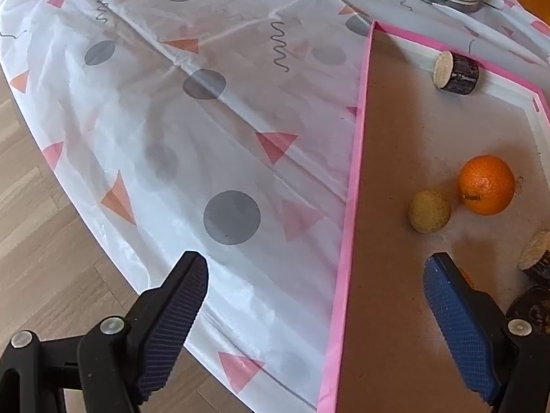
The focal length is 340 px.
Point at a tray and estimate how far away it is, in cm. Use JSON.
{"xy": [393, 392], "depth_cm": 13.9}
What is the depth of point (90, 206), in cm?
18.5
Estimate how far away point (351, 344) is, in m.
0.150
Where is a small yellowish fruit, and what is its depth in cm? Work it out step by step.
Location: (430, 208)
Opposite edges: (420, 191), (437, 230)
Size in the image = sqrt((437 - 420)**2 + (230 - 191)**2) = 43 px
Actual size ~ 2.4 cm
Depth = focal length * actual size / size in the image = 340 * 2.4 / 43 = 19.0 cm
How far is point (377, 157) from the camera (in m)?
0.220
